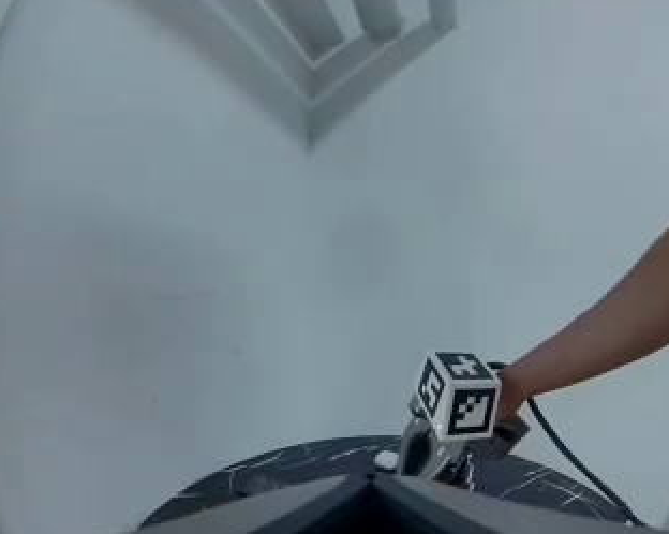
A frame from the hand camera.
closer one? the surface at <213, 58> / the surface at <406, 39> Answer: surface at <213, 58>
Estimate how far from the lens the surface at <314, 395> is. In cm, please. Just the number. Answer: 99.0
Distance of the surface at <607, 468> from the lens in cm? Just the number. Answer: 64.9
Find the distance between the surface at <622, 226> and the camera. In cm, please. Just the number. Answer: 72.1
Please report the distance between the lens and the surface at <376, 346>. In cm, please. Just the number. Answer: 97.0
